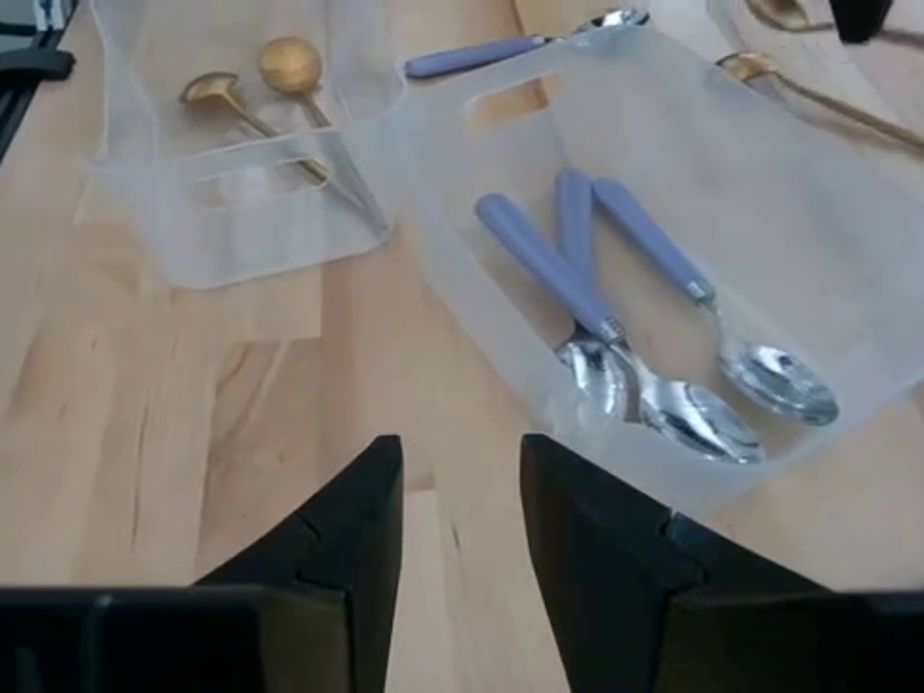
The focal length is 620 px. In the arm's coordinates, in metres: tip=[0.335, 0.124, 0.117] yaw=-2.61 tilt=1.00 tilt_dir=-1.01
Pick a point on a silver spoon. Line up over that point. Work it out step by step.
Silver spoon: pixel (769, 374)
Spot straight below the gripper: (461, 634)
Error right in the image: about 0.135 m
Error up in the image: about 0.100 m
Image right, in the arm's axes = (cos(yaw), sin(yaw)) = (cos(-2.61), sin(-2.61)) = (-0.862, -0.507)
Image up, in the arm's axes = (-sin(yaw), cos(yaw)) = (0.507, -0.862)
Move = error right * image right + error up * image up = 0.135 * (-0.862, -0.507) + 0.100 * (0.507, -0.862) = (-0.066, -0.155) m
Goal = tip + move = (0.335, 0.124) + (-0.066, -0.155) = (0.269, -0.031) m
Length of the move = sqrt((-0.066)^2 + (-0.155)^2) = 0.168 m
Already lined up (within 0.02 m)? 0.168 >= 0.02, so no
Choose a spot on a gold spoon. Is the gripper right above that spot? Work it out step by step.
Gold spoon: pixel (751, 66)
Spot straight below the gripper: (461, 634)
Error right in the image: about 0.210 m
Error up in the image: about 0.355 m
Image right, in the arm's axes = (cos(yaw), sin(yaw)) = (cos(-2.61), sin(-2.61)) = (-0.862, -0.507)
Image up, in the arm's axes = (-sin(yaw), cos(yaw)) = (0.507, -0.862)
Move = error right * image right + error up * image up = 0.210 * (-0.862, -0.507) + 0.355 * (0.507, -0.862) = (-0.001, -0.412) m
Goal = tip + move = (0.335, 0.124) + (-0.001, -0.412) = (0.334, -0.288) m
Length of the move = sqrt((-0.001)^2 + (-0.412)^2) = 0.412 m
Lined up (within 0.02 m)? 0.412 >= 0.02, so no
